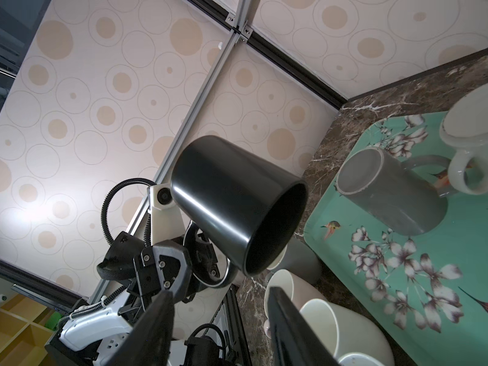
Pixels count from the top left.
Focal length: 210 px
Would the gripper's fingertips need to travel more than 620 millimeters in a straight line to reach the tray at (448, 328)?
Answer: no
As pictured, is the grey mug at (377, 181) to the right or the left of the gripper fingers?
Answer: right
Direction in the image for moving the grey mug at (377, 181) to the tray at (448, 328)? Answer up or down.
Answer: down
